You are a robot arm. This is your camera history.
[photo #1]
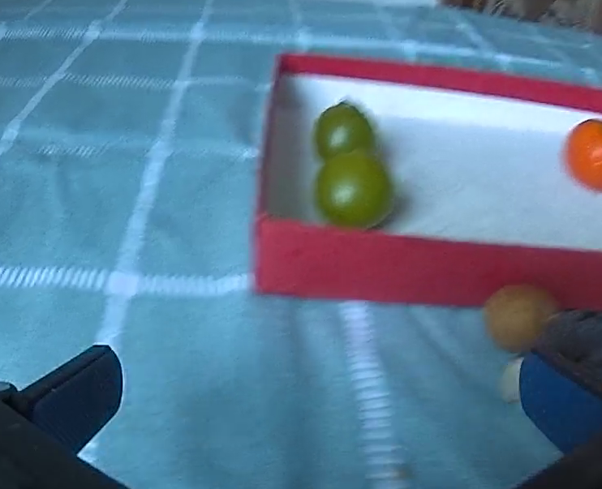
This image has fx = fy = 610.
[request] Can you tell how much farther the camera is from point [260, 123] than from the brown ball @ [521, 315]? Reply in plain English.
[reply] Depth-wise, point [260, 123] exceeds the brown ball @ [521, 315] by 149 millimetres.
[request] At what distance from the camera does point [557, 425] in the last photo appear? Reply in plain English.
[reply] From where the picture was taken, point [557, 425] in the last photo is about 114 millimetres away.
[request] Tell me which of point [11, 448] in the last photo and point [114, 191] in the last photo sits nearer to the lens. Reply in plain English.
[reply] Comparing point [11, 448] in the last photo with point [114, 191] in the last photo, the nearer to the camera is point [11, 448] in the last photo.
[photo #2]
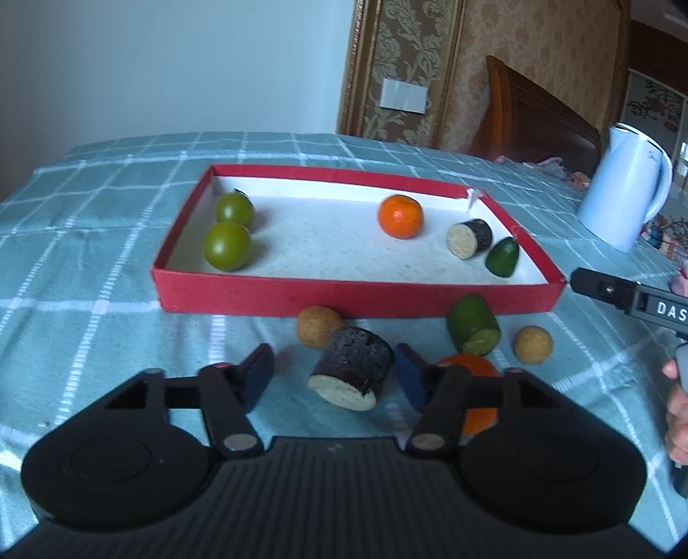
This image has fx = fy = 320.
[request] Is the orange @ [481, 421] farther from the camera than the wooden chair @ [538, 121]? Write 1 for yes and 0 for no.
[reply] 0
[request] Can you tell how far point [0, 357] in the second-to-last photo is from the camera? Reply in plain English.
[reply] In camera coordinates, point [0, 357] in the second-to-last photo has a depth of 186 millimetres.
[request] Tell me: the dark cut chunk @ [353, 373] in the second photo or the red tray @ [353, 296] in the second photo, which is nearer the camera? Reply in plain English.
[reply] Out of the dark cut chunk @ [353, 373] in the second photo and the red tray @ [353, 296] in the second photo, closest to the camera is the dark cut chunk.
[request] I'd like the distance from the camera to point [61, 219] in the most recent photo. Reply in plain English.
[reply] Point [61, 219] in the most recent photo sits 242 millimetres from the camera.
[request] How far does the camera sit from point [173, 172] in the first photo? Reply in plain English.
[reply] The distance between the camera and point [173, 172] in the first photo comes out to 294 millimetres.
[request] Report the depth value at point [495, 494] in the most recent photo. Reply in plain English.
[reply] The photo places point [495, 494] in the most recent photo at a depth of 41 millimetres.
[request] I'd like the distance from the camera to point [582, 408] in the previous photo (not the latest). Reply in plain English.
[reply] Point [582, 408] in the previous photo (not the latest) sits 105 millimetres from the camera.
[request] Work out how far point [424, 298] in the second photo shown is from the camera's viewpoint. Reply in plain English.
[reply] The z-distance from the camera to point [424, 298] in the second photo shown is 195 millimetres.
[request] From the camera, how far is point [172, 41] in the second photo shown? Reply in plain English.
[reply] The camera is separated from point [172, 41] in the second photo shown by 539 millimetres.
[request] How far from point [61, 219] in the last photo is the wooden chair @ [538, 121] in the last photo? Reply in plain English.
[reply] Straight-line distance, the wooden chair @ [538, 121] in the last photo to point [61, 219] in the last photo: 1643 millimetres.
